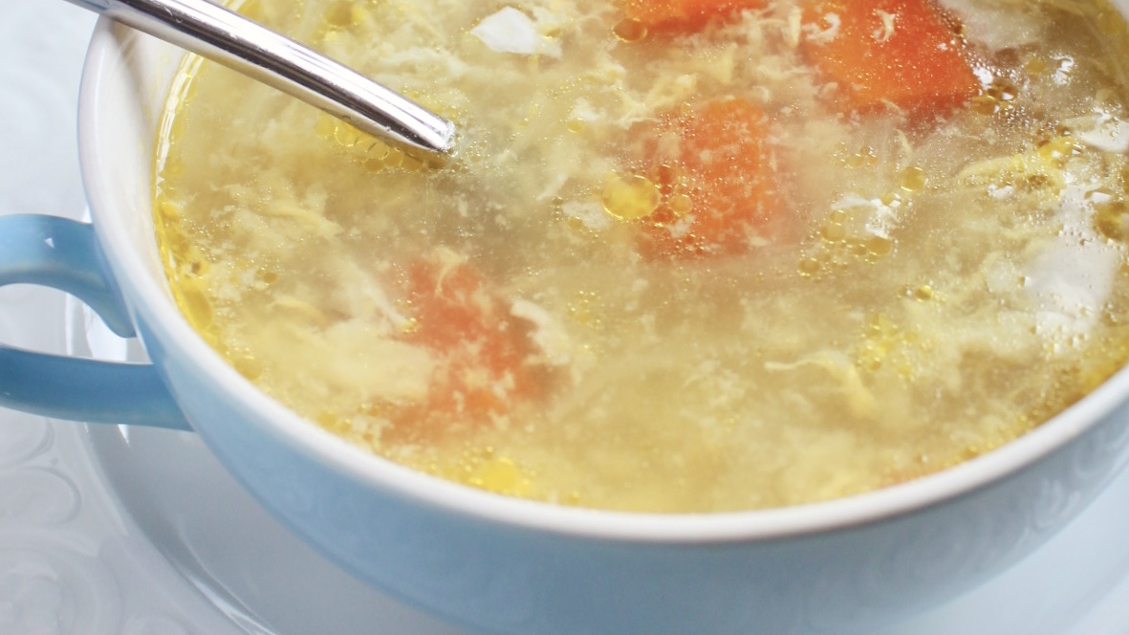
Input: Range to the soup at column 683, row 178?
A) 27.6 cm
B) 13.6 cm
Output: A
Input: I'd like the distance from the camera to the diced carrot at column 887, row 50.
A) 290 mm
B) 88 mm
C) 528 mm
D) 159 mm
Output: A
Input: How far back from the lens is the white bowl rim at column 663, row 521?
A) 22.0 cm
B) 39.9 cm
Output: A
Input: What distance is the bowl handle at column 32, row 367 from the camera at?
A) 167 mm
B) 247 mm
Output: B
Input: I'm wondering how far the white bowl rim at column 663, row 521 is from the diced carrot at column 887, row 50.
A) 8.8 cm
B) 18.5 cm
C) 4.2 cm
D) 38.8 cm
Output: A
